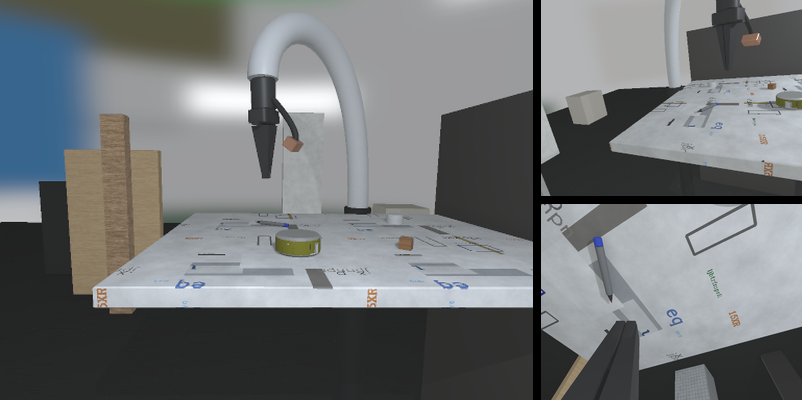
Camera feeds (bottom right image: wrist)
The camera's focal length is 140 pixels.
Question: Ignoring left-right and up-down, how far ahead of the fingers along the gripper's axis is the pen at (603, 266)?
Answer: 12 centimeters

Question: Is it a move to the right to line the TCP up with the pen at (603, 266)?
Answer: nope

